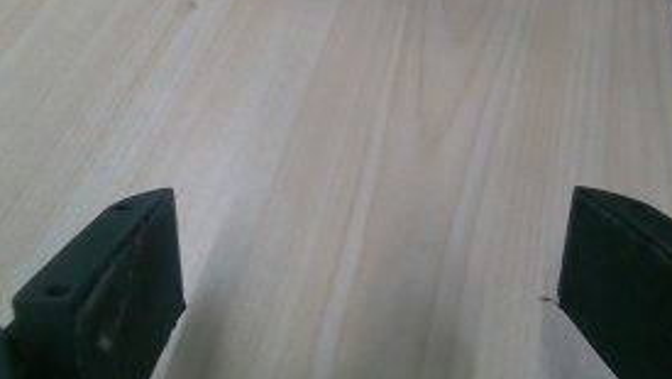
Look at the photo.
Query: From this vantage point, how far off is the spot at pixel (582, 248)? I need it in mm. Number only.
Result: 93
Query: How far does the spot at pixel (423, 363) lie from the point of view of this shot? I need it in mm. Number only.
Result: 119
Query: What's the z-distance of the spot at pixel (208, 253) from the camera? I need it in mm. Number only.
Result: 123
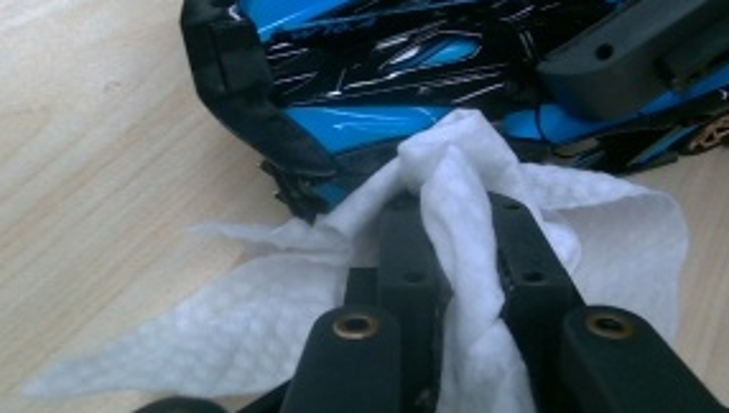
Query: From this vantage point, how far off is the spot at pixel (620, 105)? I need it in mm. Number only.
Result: 101
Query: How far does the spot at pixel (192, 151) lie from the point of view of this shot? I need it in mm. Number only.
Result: 130
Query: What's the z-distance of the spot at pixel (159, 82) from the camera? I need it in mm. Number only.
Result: 139
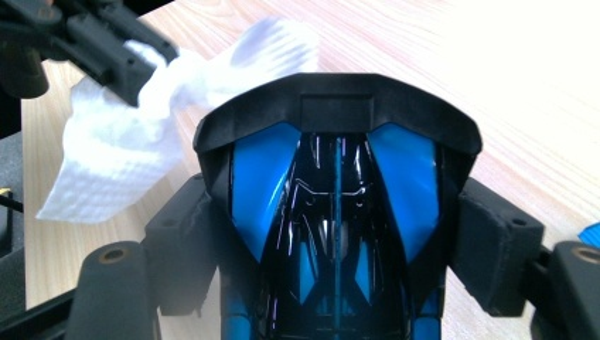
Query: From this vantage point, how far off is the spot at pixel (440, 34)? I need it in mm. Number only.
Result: 272
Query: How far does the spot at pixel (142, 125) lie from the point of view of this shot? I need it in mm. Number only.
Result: 132
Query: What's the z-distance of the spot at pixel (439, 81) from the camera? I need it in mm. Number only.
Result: 240
